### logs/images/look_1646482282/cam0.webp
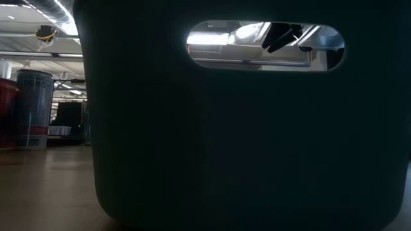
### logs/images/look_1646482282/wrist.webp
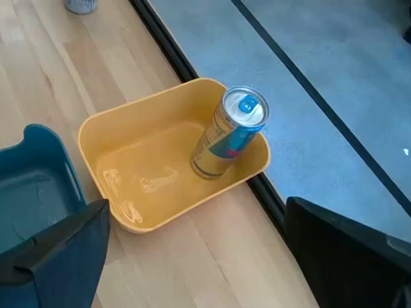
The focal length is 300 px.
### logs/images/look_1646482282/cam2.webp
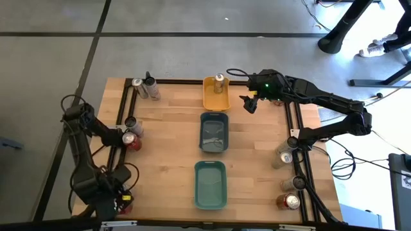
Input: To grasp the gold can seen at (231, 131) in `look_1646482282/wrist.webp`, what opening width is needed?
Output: 48 mm
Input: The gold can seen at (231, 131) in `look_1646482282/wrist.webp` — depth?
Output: 315 mm
